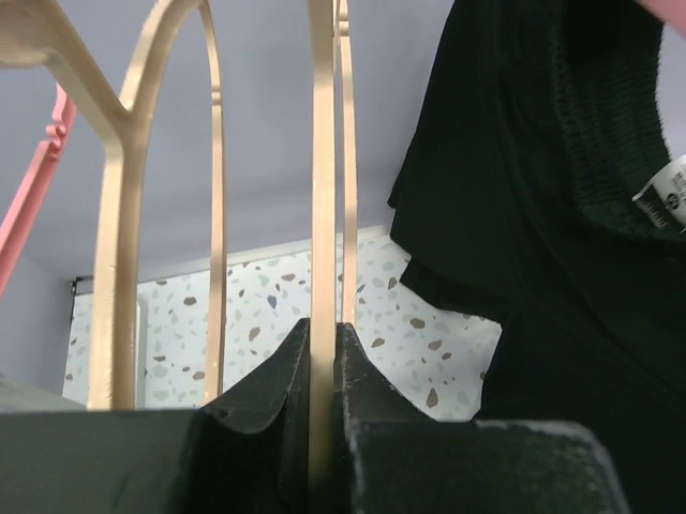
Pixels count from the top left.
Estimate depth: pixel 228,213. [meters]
0.596m
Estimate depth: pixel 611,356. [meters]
0.259m
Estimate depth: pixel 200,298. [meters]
0.620m
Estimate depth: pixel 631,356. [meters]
0.240m
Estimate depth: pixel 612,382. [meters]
0.267m
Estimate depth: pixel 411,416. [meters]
0.071m
